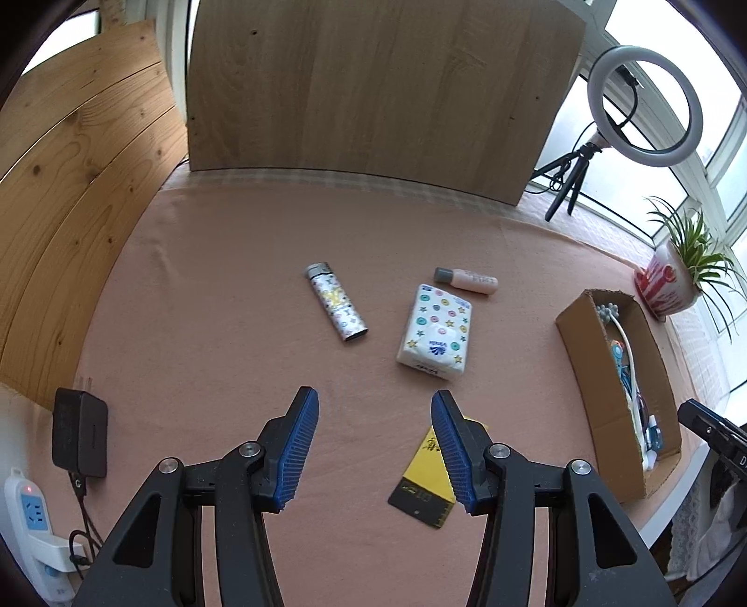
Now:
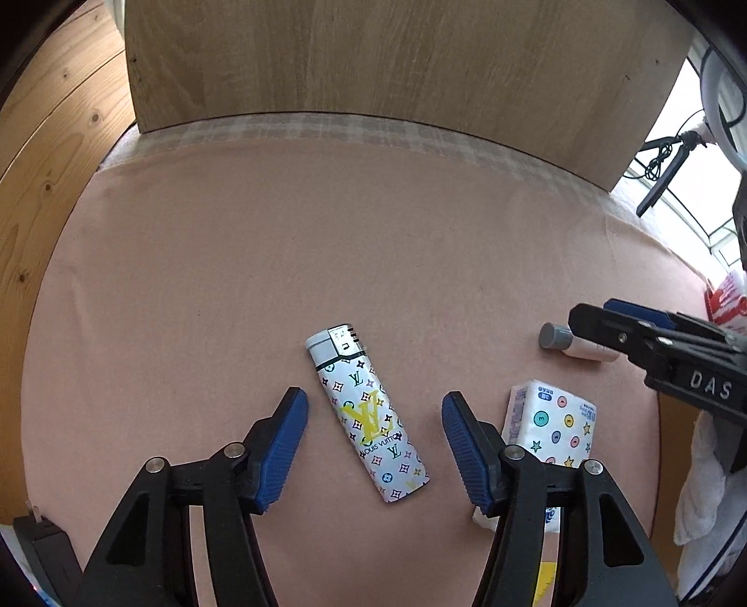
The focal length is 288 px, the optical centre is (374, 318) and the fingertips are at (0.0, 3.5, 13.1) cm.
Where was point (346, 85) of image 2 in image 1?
[325, 152]
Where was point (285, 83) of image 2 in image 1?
[288, 149]
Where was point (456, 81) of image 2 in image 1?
[390, 145]
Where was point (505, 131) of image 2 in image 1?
[425, 173]
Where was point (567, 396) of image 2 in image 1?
[446, 295]
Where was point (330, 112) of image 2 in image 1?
[315, 169]
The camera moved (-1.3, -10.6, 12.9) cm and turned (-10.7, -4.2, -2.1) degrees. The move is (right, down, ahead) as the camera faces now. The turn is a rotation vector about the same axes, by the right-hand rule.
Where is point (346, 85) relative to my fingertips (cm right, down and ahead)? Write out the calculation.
In image 1: (325, 152)
Lens distortion: too large to triangulate
Estimated depth ≈ 17.7 cm
Right of the camera ≈ -2.3 cm
Down from the camera ≈ -19.0 cm
From the fingertips = (right, down, depth) − fingertips = (-2.3, -19.0, 17.7) − (0.0, 3.5, 13.1) = (-2.3, -22.5, 4.6) cm
Would the fingertips close on that exact spot? no
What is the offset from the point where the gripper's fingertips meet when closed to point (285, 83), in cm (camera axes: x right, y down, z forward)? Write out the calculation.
In image 1: (288, 149)
Lens distortion: too large to triangulate
Estimated depth ≈ 16.7 cm
Right of the camera ≈ -7.3 cm
Down from the camera ≈ -19.1 cm
From the fingertips = (right, down, depth) − fingertips = (-7.3, -19.1, 16.7) − (0.0, 3.5, 13.1) = (-7.3, -22.6, 3.6) cm
Would the fingertips close on that exact spot? no
